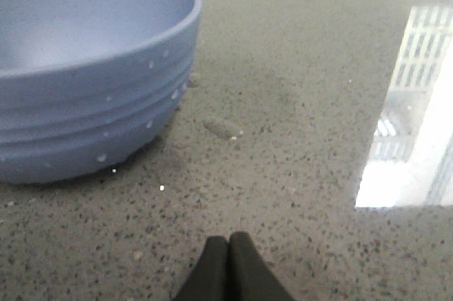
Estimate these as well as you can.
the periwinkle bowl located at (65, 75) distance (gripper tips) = 75 millimetres
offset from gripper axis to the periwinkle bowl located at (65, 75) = left 49 millimetres / up 51 millimetres
